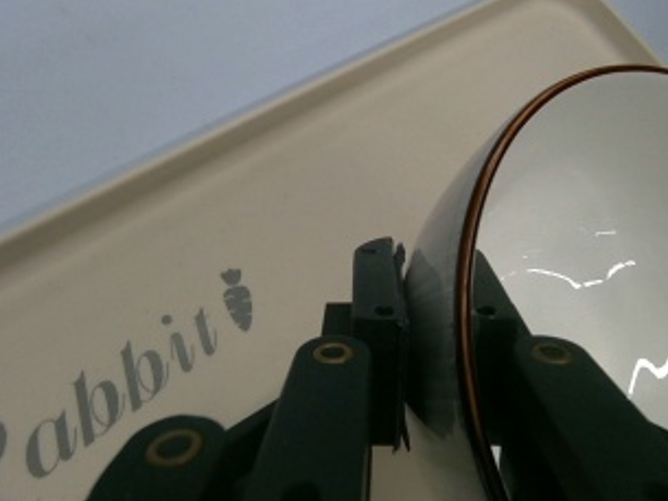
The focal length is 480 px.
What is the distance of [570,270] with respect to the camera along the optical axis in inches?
4.96

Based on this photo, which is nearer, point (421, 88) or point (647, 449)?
point (647, 449)

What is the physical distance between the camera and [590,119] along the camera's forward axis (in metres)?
0.092

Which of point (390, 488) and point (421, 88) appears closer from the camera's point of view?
point (390, 488)

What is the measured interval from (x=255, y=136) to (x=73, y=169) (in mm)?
58

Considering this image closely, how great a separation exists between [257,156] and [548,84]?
154mm

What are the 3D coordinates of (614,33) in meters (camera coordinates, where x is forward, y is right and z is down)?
(0.250, 0.154, -0.119)

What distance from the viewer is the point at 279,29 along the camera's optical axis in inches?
7.75

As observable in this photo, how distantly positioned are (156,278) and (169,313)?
0.012 meters

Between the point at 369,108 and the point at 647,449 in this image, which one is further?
the point at 369,108

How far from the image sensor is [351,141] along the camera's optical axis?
0.184m

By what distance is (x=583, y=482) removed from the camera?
46mm

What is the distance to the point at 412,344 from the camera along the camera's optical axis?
0.084 meters

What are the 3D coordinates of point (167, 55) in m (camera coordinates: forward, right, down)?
(0.178, -0.061, -0.072)

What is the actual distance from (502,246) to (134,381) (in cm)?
10.8

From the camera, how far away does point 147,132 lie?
166 millimetres

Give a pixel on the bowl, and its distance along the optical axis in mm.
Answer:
[658,274], 115 mm

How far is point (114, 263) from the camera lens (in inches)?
5.71
